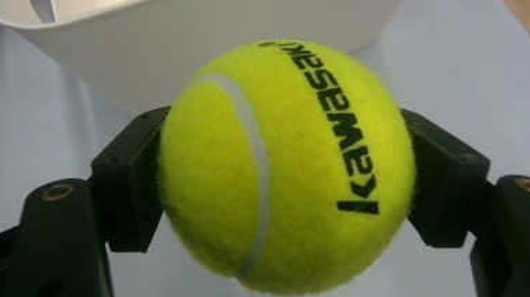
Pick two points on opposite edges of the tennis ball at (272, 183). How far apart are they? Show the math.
Actual size: about 6.3 cm
Edges: (210, 267), (360, 67)
Apparent size = sqrt((360 - 210)^2 + (267 - 67)^2) = 250 px
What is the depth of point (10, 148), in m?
0.264
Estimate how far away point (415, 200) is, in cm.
8.6
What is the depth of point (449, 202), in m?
0.075
